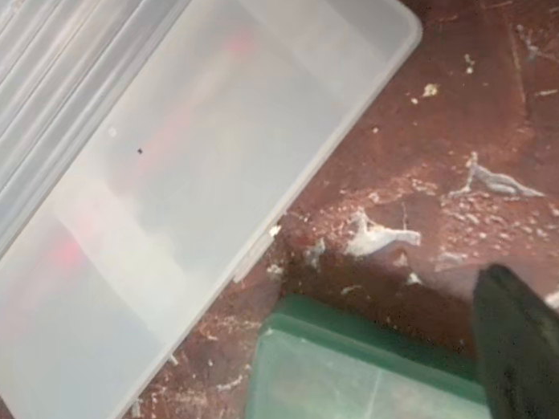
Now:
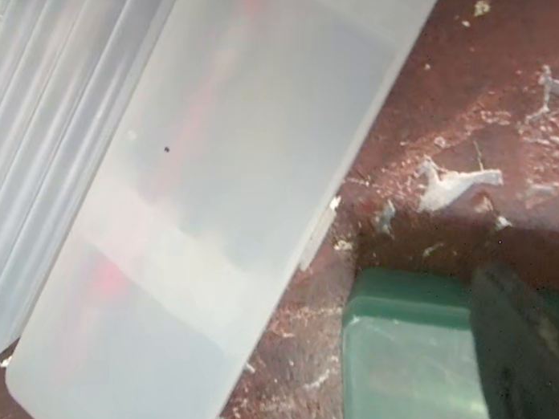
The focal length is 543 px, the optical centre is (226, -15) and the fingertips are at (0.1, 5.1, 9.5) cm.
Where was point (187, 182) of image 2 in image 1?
[151, 184]
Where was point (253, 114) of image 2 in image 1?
[219, 138]
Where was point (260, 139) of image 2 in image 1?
[221, 161]
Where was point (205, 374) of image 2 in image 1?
[134, 353]
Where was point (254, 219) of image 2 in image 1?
[202, 228]
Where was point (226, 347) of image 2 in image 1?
[156, 334]
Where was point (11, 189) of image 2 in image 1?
out of view
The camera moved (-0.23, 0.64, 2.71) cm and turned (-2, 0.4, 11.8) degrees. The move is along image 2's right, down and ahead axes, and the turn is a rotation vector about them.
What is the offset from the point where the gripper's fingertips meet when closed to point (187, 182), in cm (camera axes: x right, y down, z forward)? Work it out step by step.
Same point in image 1: (151, 184)
Lens distortion: small
With the camera's turn undone = (151, 184) rotated by (2, -0.4, -11.8) degrees = (188, 174)
Disparity in y = 174 - 182 = -8 px, too small to triangulate
Estimated depth ≈ 16.8 cm
Right of the camera ≈ -1.2 cm
Down from the camera ≈ 5.7 cm
Offset = (right, down, depth) - fingertips = (-1.2, 5.7, 16.8) - (0.1, 5.1, 9.5) = (-1.3, 0.6, 7.3) cm
Between the fingers? no
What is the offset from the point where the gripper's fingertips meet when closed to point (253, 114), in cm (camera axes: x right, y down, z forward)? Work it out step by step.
Same point in image 1: (219, 138)
Lens distortion: small
With the camera's turn undone = (219, 138) rotated by (2, -0.4, -11.8) degrees = (245, 116)
Disparity in x = 245 - 253 = -8 px, too small to triangulate
Estimated depth ≈ 16.3 cm
Right of the camera ≈ 0.8 cm
Down from the camera ≈ 3.6 cm
Offset = (right, down, depth) - fingertips = (0.8, 3.6, 16.3) - (0.1, 5.1, 9.5) = (0.7, -1.5, 6.8) cm
Between the fingers? no
